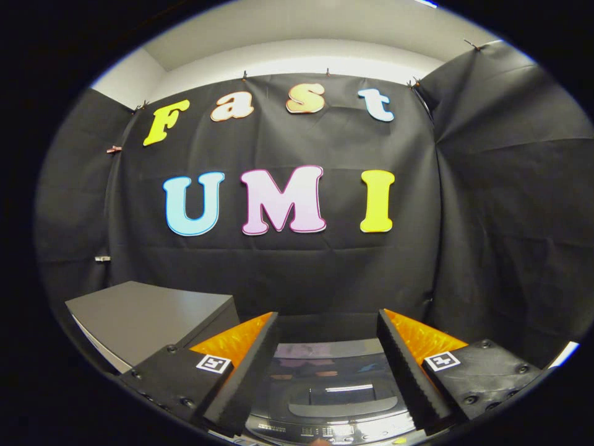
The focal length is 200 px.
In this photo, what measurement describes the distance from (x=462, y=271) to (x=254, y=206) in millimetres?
977

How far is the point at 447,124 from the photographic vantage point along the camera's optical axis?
68.2cm

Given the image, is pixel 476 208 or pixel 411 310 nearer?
pixel 476 208

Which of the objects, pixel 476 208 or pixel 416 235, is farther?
pixel 416 235

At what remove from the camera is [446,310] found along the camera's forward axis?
0.685 meters

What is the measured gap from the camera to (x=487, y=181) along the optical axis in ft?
1.722

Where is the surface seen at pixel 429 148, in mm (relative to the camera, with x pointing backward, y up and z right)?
(-811, 456, 657)

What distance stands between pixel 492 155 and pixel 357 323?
41.72 inches

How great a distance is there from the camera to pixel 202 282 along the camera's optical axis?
0.848m

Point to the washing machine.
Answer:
(328, 396)

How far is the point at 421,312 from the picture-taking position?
806 mm

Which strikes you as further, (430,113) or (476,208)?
(430,113)

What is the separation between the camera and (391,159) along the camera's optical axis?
84.2 centimetres

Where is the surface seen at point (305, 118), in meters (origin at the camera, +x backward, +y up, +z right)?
(-0.858, 0.575, 0.019)

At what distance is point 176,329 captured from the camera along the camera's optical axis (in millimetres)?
231

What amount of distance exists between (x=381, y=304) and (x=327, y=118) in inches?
41.42

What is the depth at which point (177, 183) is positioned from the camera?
2.768 feet

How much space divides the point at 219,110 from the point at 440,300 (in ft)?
5.187
